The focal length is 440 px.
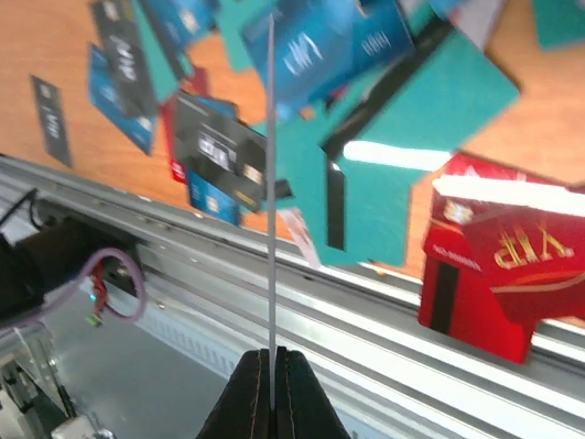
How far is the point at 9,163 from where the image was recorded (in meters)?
0.577

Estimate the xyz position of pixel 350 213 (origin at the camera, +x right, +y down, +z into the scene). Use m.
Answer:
(0.032, -0.003, 0.239)

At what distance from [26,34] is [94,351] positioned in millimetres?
430

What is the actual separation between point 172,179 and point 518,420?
0.268 meters

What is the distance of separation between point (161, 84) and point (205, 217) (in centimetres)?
10.8

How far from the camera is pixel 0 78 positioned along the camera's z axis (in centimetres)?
45.5

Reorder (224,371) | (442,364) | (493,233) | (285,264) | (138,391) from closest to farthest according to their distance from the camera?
(493,233), (442,364), (285,264), (224,371), (138,391)

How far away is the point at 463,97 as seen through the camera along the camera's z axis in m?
0.178

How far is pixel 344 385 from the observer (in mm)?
297

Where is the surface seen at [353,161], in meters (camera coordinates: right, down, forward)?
(0.031, -0.030, 0.223)

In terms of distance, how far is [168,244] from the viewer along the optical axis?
1.222 ft

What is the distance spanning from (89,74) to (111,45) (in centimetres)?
4.7

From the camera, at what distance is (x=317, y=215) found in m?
0.253

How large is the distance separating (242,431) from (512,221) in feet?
0.540

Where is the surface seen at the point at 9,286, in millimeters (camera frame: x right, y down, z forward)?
(-253, 60, 371)

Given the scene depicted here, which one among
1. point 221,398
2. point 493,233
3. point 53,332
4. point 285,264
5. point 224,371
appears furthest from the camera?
point 53,332

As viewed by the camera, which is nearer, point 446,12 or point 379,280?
point 446,12

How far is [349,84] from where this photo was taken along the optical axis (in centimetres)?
20.5

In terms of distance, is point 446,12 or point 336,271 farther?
point 336,271

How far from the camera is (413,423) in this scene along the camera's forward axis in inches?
10.65

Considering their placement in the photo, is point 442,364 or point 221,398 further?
point 442,364

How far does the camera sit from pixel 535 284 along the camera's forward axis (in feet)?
0.632

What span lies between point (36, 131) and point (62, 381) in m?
0.562
